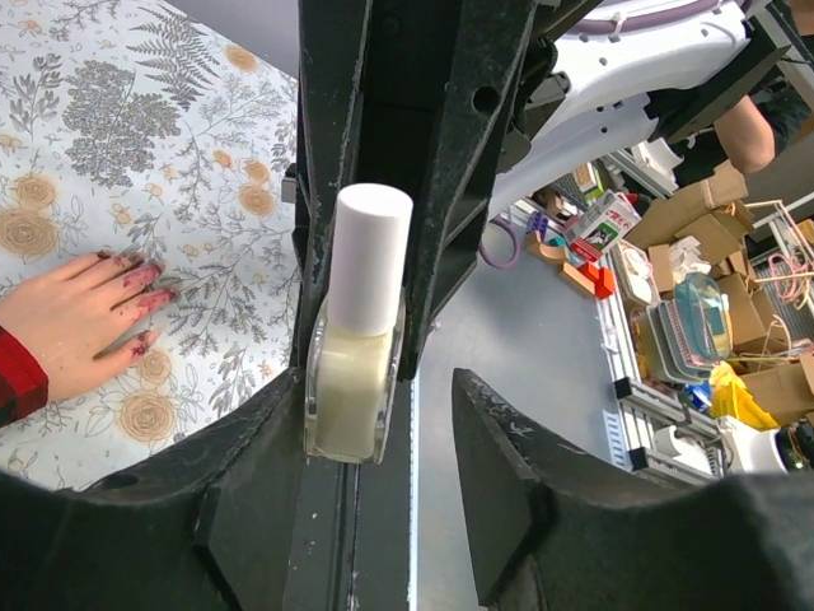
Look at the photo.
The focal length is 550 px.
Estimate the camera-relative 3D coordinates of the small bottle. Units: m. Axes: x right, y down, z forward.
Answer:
(-0.008, 0.012, 0.120)
